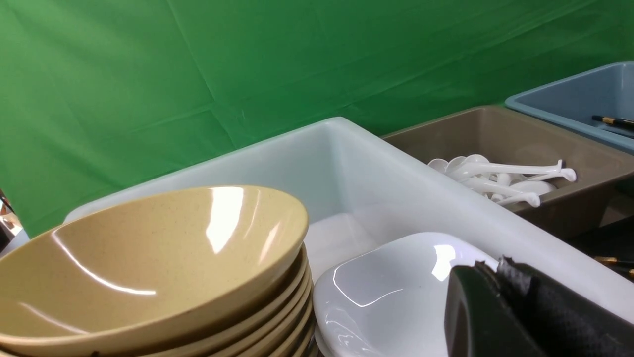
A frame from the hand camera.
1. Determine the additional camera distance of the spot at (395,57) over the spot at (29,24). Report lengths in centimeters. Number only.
13.3
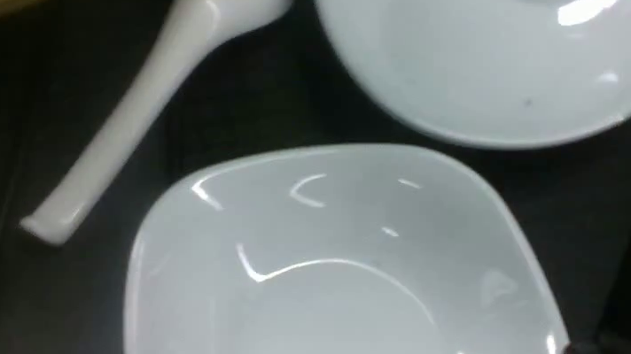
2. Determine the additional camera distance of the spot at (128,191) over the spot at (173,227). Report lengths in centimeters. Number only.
4.0
